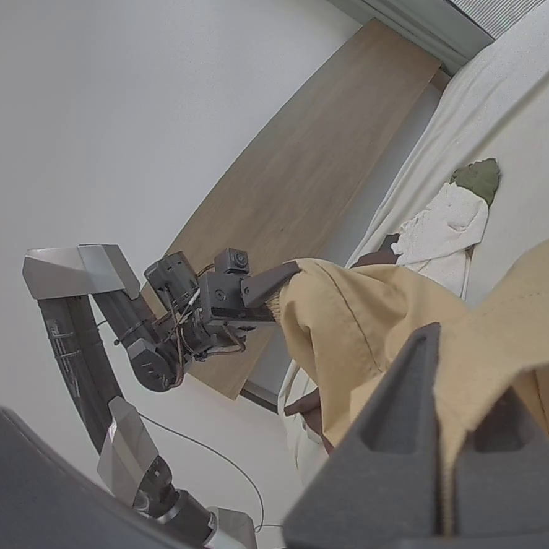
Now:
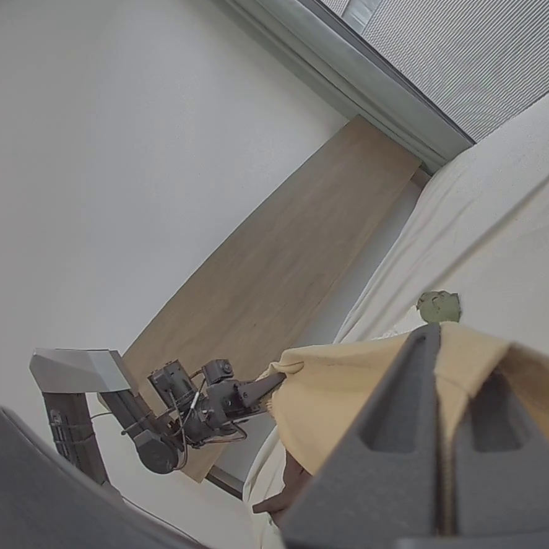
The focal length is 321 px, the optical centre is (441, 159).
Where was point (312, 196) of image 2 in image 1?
[332, 99]
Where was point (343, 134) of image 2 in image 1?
[359, 37]
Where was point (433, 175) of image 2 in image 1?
[455, 74]
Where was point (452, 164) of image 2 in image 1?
[475, 60]
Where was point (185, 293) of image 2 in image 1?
[210, 205]
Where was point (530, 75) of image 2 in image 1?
out of view
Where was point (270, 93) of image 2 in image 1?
[280, 3]
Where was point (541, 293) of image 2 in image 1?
out of view
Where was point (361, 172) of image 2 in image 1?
[381, 74]
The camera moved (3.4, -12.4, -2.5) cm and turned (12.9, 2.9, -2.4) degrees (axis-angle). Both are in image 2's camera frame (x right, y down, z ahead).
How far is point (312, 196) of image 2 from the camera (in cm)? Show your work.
Match in image 1: (332, 99)
Lens distortion: too large to triangulate
Depth by eye ≈ 118.6 cm
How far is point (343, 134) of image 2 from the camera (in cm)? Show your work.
Match in image 1: (359, 37)
Lens distortion: too large to triangulate
Depth by eye ≈ 141.1 cm
